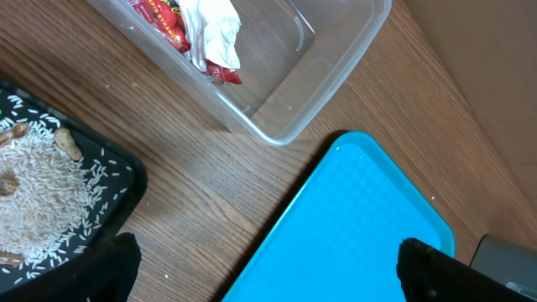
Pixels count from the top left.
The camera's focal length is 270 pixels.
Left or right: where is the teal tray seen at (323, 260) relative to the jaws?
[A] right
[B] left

[A] right

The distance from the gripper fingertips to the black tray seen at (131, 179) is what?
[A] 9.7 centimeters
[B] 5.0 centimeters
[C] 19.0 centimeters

[C] 19.0 centimeters

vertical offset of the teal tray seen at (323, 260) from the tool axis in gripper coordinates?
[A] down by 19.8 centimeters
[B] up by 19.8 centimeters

[A] down by 19.8 centimeters

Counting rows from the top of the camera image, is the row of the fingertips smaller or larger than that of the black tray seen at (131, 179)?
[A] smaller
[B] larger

[B] larger

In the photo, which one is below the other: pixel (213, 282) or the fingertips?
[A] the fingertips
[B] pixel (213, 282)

[B] pixel (213, 282)

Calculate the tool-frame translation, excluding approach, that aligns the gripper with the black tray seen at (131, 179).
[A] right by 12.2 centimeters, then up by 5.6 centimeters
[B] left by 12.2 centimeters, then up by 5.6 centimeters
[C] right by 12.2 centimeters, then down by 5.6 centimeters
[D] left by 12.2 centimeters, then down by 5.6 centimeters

[D] left by 12.2 centimeters, then down by 5.6 centimeters

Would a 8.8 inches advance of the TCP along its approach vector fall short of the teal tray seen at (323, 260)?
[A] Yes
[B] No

[B] No

